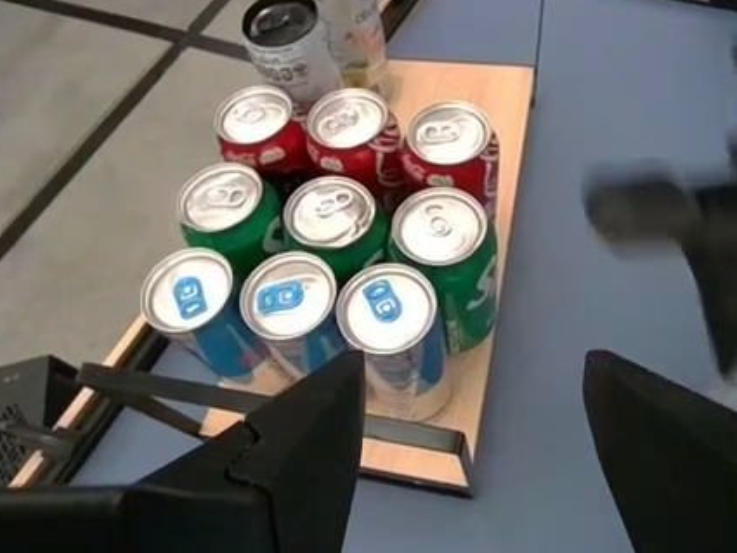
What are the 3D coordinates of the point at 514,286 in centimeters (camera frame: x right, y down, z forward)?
(12.8, 0.9, 48.0)

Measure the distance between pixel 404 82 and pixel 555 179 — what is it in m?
0.177

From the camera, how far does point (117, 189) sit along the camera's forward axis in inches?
67.11

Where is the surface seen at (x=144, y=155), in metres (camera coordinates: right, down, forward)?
(-0.665, -0.365, 1.751)

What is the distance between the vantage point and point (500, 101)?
52.4cm

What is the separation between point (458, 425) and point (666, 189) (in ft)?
0.745

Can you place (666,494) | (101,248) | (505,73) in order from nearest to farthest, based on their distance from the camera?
(666,494)
(505,73)
(101,248)

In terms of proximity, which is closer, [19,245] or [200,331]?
[200,331]

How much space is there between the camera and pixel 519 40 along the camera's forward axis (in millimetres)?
628

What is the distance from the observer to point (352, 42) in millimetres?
468

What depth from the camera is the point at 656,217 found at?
207 millimetres

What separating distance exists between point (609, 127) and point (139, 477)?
53.2 centimetres

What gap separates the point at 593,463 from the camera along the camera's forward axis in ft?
1.304

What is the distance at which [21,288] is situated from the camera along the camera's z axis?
1.601 meters

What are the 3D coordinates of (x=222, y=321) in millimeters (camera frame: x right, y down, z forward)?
(-77, 24, 308)

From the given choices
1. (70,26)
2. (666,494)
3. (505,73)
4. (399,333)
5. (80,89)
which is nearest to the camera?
(666,494)

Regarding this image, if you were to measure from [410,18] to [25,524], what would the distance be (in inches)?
28.52

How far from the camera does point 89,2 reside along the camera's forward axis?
2.197 metres

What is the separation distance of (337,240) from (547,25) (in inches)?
18.58

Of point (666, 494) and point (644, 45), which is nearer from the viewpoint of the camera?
point (666, 494)

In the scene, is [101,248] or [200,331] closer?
[200,331]

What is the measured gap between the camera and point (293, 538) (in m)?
0.067

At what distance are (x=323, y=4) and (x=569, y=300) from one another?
0.312 meters
